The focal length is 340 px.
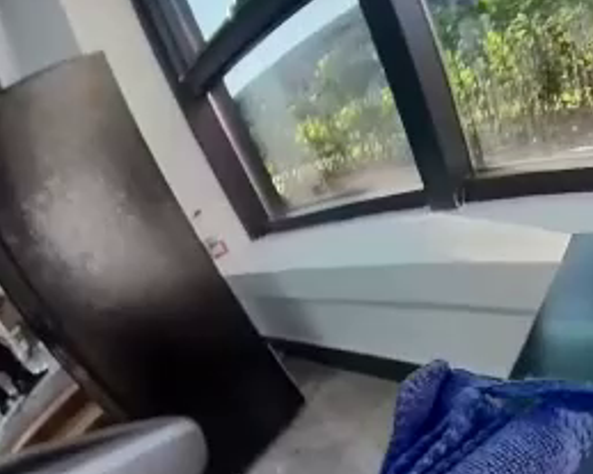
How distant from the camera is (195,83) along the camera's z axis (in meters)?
1.378

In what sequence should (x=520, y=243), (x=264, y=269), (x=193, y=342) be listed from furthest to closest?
(x=264, y=269) > (x=193, y=342) > (x=520, y=243)

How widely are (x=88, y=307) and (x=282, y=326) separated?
0.616m

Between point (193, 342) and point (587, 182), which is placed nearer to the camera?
point (587, 182)

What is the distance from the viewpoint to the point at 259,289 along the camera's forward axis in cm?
113.0

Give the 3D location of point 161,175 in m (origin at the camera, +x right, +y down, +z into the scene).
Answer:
(-0.306, -0.146, 0.844)

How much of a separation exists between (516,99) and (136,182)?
840 millimetres

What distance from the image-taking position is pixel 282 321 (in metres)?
1.158

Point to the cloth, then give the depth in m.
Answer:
(456, 445), 0.075 m

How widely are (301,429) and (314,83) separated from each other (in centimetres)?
102.1

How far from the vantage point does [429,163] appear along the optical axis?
0.769 m

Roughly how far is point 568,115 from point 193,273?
909 millimetres

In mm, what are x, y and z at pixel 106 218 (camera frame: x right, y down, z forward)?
(-408, -55, 777)

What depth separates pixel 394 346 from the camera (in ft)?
2.590

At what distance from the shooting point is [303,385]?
109.1cm

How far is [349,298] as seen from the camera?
80.9 cm

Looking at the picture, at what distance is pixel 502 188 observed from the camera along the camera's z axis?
2.299 feet
